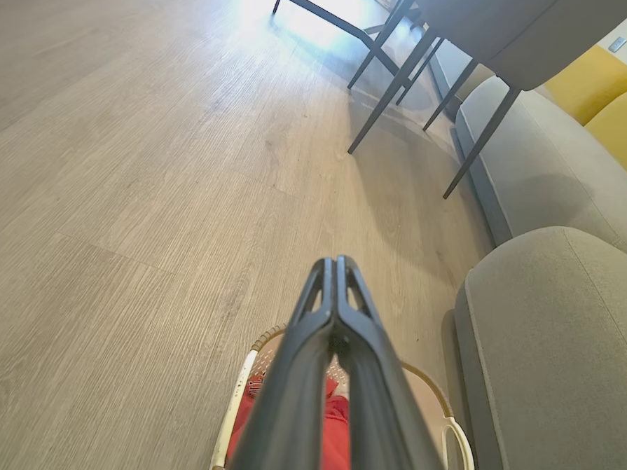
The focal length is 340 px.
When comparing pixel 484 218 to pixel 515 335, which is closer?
pixel 515 335

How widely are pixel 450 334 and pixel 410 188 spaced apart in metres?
0.513

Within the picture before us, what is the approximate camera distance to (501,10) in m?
0.745

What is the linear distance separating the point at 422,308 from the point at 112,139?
747mm

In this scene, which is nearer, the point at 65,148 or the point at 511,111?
the point at 65,148

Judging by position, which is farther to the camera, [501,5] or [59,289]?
[501,5]

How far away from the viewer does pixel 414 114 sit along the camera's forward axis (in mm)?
1529

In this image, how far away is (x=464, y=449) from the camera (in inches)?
16.20

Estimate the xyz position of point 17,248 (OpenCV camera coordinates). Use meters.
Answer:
(-0.419, 0.019, 0.506)

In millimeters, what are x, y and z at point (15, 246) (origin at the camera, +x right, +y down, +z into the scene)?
(-424, 16, 508)

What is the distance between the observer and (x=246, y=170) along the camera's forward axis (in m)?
0.816

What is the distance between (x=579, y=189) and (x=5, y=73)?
4.423 ft

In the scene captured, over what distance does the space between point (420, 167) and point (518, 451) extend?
0.947 m

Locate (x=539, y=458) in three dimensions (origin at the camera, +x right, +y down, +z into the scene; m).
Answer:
(0.309, 0.309, 0.441)

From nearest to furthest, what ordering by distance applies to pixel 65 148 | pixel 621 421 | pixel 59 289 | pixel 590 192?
pixel 621 421, pixel 59 289, pixel 65 148, pixel 590 192

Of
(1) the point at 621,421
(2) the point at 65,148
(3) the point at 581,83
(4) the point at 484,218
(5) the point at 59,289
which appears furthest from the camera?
(3) the point at 581,83

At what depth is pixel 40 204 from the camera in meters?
0.561

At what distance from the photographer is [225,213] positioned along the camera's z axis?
70.6cm

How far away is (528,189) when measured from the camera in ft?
3.244

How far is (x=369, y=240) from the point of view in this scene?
0.845 metres

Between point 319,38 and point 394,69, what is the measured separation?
41.3 centimetres

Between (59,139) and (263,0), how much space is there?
53.74 inches

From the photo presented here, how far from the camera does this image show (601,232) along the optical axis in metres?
0.753
